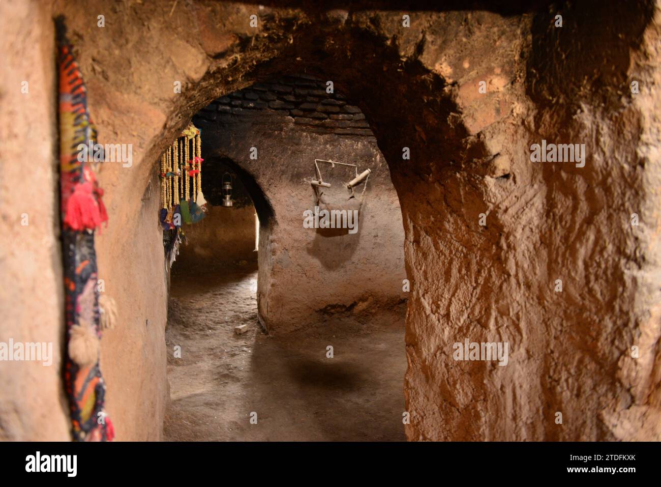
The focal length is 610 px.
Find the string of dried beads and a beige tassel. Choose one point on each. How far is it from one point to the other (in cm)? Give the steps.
String of dried beads: at (199, 162), depth ≈ 322.1 cm
Beige tassel: at (83, 344), depth ≈ 162.0 cm
Gap across the image ≈ 69.2 cm
Depth gap = 322.1 − 162.0 = 160.1 cm
Straight-line distance = √(gap across the image² + depth gap²) = √(69.2² + 160.1²) = 174.4 cm
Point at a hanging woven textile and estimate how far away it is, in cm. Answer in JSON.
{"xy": [80, 251], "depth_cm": 164.9}
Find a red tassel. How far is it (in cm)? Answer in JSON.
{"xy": [83, 209], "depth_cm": 163.9}
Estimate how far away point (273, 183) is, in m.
4.446
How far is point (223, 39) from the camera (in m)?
1.855
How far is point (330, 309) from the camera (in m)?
4.829
